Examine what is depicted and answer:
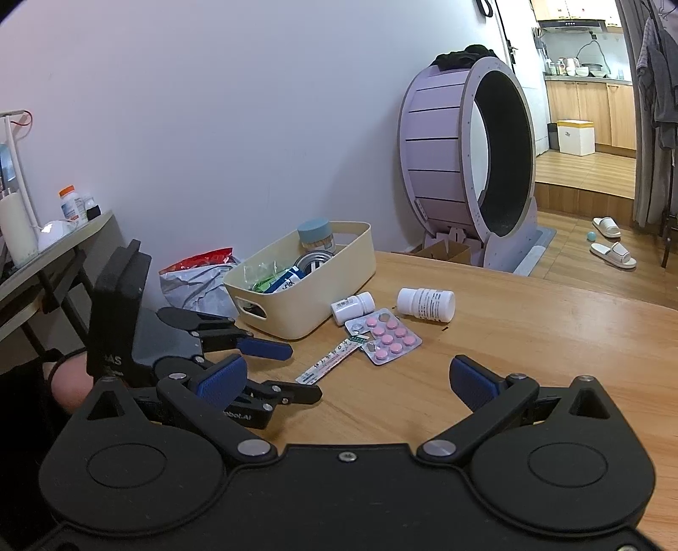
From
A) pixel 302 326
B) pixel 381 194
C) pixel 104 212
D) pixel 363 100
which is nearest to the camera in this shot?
pixel 302 326

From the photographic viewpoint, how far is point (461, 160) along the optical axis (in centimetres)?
92.6

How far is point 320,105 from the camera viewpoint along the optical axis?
38.30 inches

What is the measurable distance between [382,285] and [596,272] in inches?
48.23

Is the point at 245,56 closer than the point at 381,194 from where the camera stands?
Yes

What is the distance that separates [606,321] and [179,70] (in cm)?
105.7

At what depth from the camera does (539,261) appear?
1268 millimetres

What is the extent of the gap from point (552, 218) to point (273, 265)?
1781 mm

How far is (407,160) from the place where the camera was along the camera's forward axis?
3.611 feet

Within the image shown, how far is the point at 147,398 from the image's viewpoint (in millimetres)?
76

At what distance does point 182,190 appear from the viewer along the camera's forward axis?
30.82 inches

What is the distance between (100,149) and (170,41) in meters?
0.36

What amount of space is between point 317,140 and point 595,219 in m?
1.60

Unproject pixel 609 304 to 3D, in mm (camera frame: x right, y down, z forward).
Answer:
(300, 27, 268)

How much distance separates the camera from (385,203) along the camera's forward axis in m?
1.28

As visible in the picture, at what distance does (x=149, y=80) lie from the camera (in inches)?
23.97

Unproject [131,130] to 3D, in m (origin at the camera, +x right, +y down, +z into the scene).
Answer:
(-0.573, -0.402, 0.629)

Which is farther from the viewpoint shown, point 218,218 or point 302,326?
point 218,218

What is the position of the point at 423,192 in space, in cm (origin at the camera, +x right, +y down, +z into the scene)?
(29.0, -33.3, 113.1)

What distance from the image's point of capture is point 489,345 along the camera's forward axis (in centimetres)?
28.4

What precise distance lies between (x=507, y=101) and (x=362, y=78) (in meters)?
0.73

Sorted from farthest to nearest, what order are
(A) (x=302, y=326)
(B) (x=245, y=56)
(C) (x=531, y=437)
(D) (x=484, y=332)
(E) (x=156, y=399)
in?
(B) (x=245, y=56)
(A) (x=302, y=326)
(D) (x=484, y=332)
(E) (x=156, y=399)
(C) (x=531, y=437)

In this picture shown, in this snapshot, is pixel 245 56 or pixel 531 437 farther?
pixel 245 56
